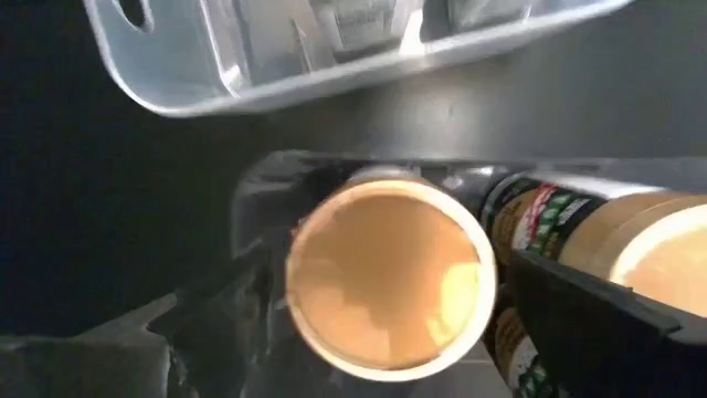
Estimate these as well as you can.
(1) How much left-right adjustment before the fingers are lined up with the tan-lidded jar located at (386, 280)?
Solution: 0.003 m left
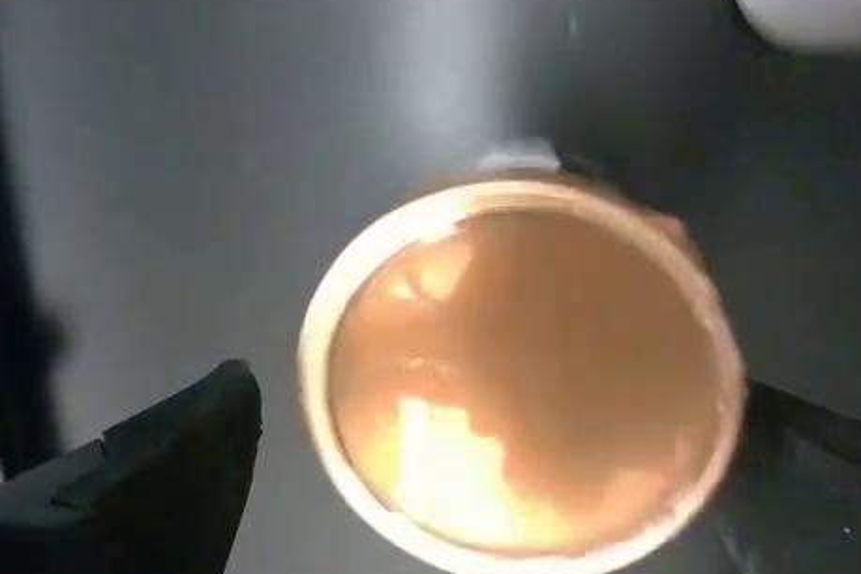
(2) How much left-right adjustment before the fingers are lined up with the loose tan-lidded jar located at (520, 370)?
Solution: 0.004 m right
